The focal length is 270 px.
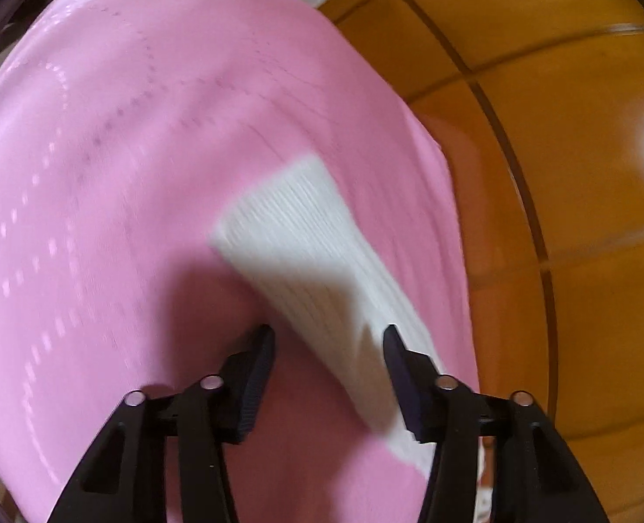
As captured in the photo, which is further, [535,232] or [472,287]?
[472,287]

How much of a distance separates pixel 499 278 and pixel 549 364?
193mm

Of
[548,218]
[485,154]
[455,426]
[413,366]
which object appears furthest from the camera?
[485,154]

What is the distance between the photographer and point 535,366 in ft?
1.135

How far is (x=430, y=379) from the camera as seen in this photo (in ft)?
0.246

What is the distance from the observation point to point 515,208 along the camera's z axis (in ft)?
1.179

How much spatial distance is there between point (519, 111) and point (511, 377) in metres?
0.479

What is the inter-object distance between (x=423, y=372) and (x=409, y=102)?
1.790 feet

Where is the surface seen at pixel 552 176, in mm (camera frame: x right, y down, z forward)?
(368, -139, 300)

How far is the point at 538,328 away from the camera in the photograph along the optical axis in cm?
34.4

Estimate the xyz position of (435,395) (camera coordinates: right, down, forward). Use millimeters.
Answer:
(33, 39, 68)

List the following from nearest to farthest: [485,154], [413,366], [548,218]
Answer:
1. [413,366]
2. [548,218]
3. [485,154]

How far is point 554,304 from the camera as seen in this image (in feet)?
1.056

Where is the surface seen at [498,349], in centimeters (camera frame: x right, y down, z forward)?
(32.3, 16.0, 40.0)

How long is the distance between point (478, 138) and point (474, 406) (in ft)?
1.559

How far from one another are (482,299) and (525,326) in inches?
3.92

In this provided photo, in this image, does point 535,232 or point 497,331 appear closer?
point 535,232

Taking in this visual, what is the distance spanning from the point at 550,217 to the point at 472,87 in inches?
10.65

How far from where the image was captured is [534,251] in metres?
0.343

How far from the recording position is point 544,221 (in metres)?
0.324

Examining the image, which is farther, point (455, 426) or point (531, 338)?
point (531, 338)

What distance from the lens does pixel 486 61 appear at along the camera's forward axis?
0.326 m

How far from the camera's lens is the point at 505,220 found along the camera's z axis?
0.376 m
